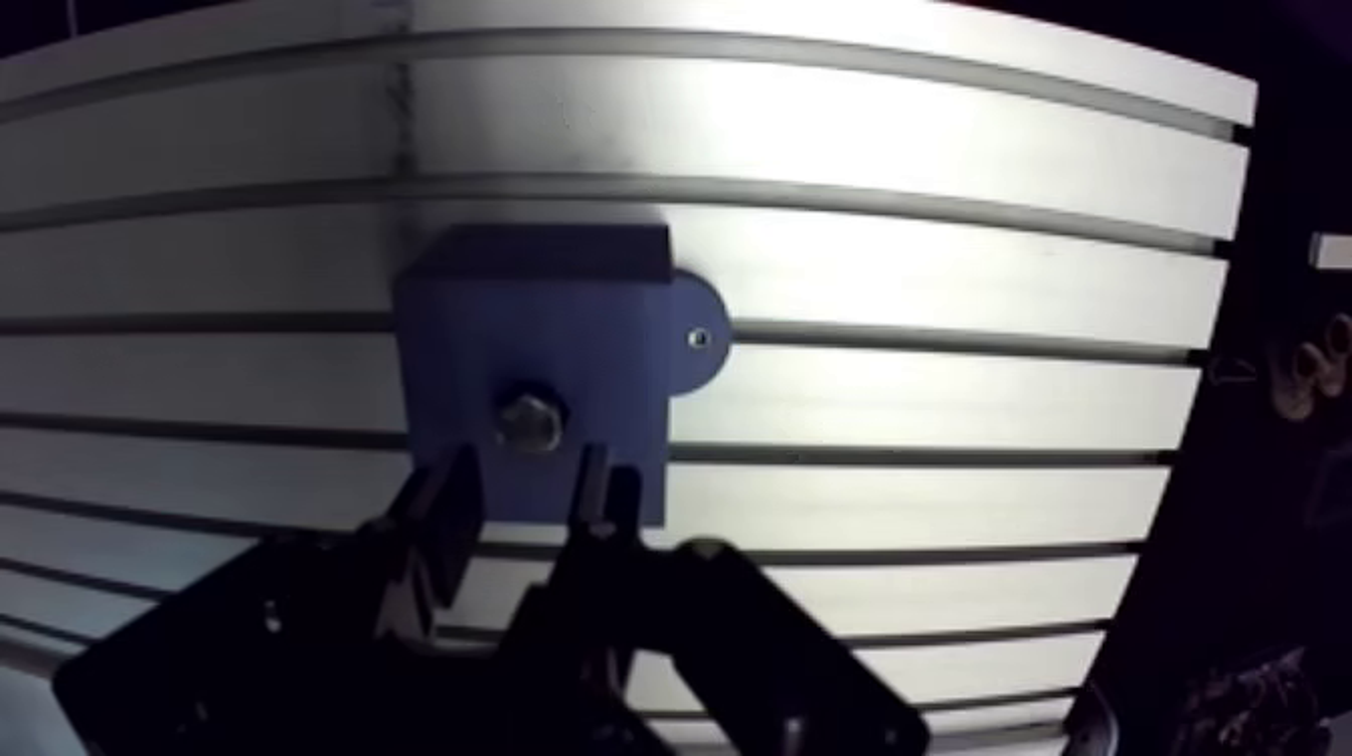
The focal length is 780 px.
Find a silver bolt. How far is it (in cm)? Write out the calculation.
Pixel: (528, 415)
Endpoints: (497, 419), (563, 427)
Span in pixels = sqrt((563 - 497)^2 + (427 - 419)^2) = 66 px
Real span ≈ 1.8 cm
Distance = focal length * real span / span in pixels = 780 * 1.8 / 66 = 21.3 cm
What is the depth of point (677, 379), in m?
0.261
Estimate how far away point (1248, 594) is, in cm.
159.2
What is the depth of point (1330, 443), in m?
1.409
